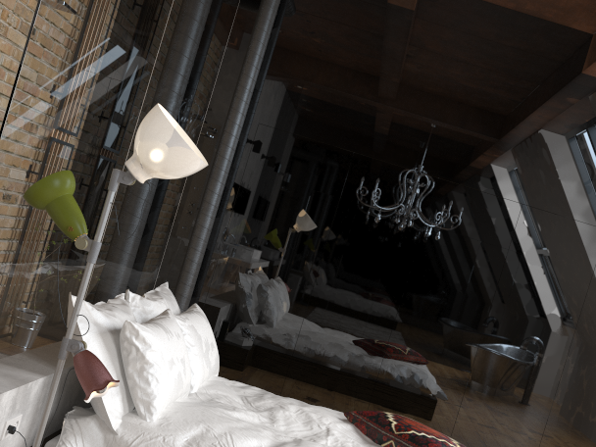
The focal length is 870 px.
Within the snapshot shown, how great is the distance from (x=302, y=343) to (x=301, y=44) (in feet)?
7.35

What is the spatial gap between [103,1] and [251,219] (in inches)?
129

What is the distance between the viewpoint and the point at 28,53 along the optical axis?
2.94 meters

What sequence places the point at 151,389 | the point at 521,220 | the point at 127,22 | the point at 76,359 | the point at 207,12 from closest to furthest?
the point at 76,359, the point at 151,389, the point at 127,22, the point at 207,12, the point at 521,220

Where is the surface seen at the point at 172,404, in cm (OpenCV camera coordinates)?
(-54, 78, 374)

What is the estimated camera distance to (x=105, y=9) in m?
3.49

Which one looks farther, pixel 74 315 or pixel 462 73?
pixel 462 73

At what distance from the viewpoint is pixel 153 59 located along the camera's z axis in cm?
428

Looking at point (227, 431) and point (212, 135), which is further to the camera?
point (212, 135)

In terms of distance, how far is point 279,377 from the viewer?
21.4 feet

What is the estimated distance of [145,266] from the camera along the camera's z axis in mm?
5322

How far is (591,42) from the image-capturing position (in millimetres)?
6419

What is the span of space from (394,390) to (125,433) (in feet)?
11.2

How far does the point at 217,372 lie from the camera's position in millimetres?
4896

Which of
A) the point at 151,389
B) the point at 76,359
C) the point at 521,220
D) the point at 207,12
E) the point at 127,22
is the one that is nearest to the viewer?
the point at 76,359

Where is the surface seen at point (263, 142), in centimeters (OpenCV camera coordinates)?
(-26, -60, 660)

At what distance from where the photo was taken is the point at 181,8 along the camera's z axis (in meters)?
4.50

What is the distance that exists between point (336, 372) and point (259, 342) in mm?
624

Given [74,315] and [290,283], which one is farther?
[290,283]

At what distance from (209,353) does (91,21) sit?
6.17 feet

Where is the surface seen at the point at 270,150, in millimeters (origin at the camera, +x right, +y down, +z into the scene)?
(-205, -544, 6591)

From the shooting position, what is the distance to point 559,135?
644 centimetres

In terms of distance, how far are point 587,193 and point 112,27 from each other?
13.4 ft
